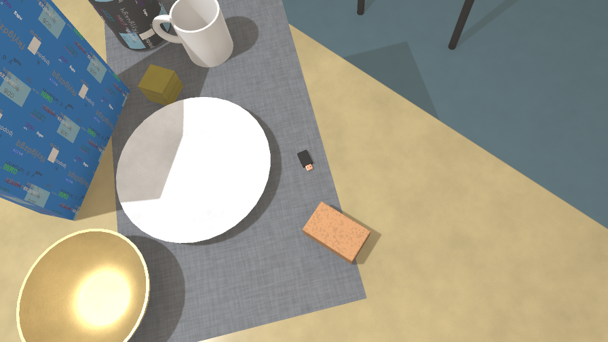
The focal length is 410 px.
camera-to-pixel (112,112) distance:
56.6 cm
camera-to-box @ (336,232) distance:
47.1 cm
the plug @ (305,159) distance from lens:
52.8 cm
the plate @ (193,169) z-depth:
53.8 cm
